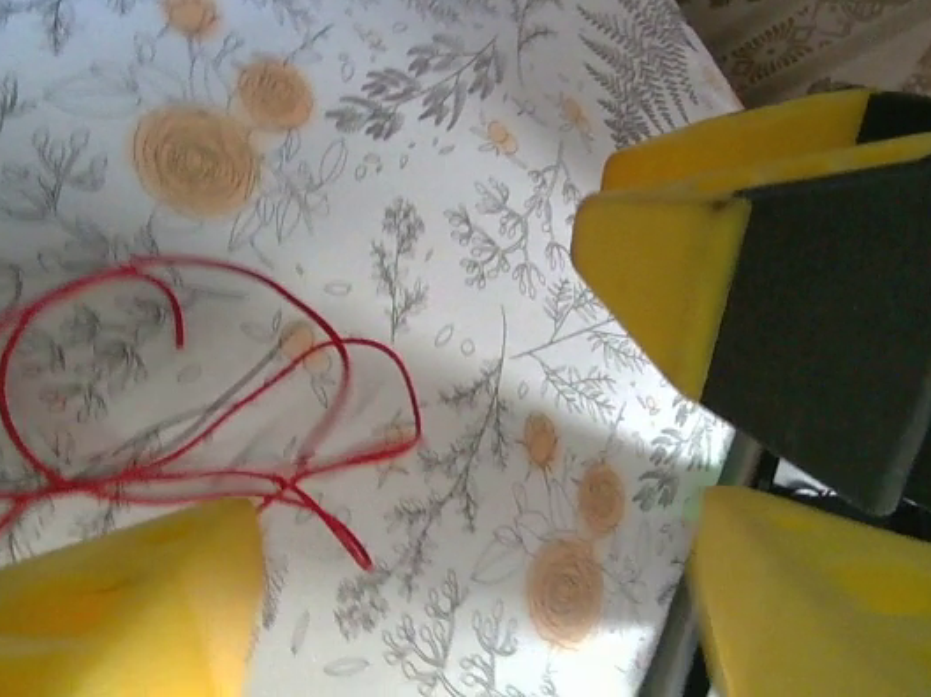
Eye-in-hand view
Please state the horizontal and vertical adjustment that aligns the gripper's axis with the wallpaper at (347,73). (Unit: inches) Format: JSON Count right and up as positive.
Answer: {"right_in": -1.9, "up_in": 1.0}
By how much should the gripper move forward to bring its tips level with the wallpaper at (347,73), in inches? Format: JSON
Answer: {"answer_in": 8.0}
